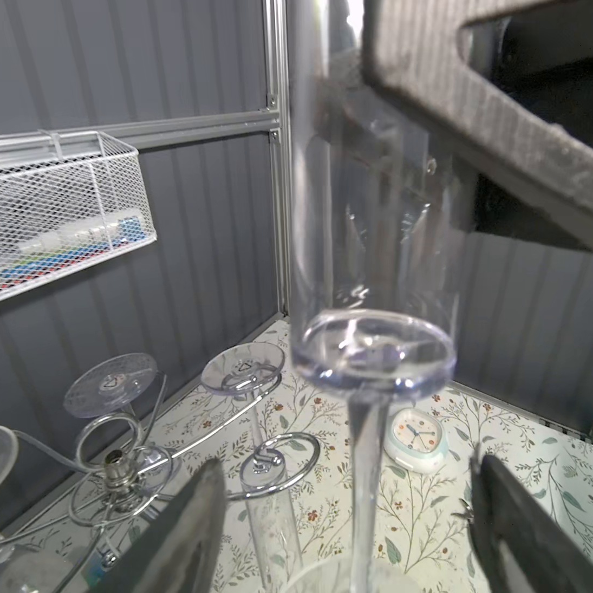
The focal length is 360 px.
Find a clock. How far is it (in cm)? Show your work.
Location: (416, 438)
Edges: (409, 470), (424, 411)
Apparent size = √((424 - 409)² + (470 - 411)²) = 61 px
Real size ≈ 9.7 cm
Distance = focal length · real size / apparent size = 360 · 9.7 / 61 = 57.2 cm
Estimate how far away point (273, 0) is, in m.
0.689
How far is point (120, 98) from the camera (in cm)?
51.5
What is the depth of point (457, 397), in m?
0.723
